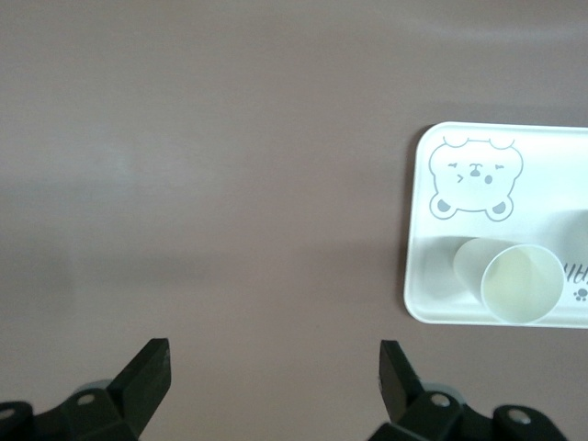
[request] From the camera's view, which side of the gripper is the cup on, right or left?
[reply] right
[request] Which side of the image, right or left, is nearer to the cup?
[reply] right
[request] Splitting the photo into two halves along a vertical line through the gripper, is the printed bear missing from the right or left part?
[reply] left
